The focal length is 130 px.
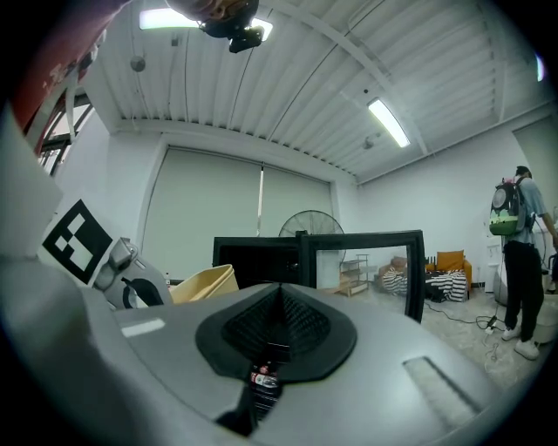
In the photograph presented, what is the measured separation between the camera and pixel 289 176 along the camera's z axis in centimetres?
264.2

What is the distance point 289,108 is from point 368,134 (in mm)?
1452

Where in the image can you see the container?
(202, 283)

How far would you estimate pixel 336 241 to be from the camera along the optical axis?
0.346 m

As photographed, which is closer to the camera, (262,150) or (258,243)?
(258,243)

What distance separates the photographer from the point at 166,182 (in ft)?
5.254

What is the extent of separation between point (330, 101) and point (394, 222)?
2.712 metres

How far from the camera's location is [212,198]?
6.246 feet

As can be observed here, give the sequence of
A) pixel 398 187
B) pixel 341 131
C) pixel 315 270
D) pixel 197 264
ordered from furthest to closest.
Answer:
1. pixel 398 187
2. pixel 341 131
3. pixel 197 264
4. pixel 315 270

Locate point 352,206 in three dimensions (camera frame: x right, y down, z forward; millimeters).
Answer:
(1767, -325, 3062)

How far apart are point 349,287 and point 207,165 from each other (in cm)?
240.8

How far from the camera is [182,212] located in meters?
1.671

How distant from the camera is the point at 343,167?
9.747ft

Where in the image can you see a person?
(514,253)

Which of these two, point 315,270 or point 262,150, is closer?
point 315,270

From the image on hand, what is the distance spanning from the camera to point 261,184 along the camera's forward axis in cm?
232.9

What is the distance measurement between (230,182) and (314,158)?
182.7 cm

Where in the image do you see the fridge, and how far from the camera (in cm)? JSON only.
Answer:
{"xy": [257, 255], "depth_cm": 50.9}

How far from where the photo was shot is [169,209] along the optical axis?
1582mm

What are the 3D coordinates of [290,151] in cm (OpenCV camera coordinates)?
(16.8, -133.7, 241.5)
